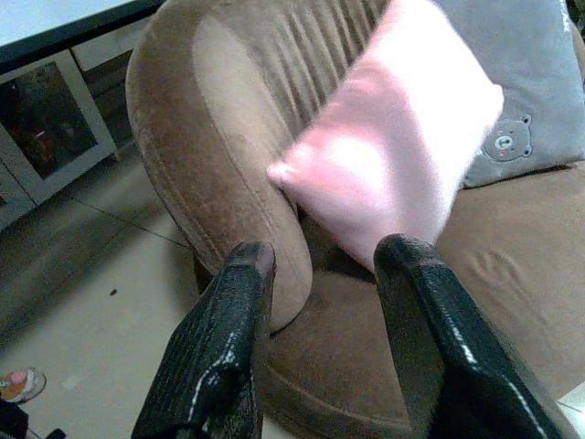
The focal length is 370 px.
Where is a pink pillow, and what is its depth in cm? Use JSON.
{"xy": [377, 169], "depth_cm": 48.0}
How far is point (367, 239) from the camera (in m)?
0.495
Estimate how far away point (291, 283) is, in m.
0.450
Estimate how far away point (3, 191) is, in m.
1.059
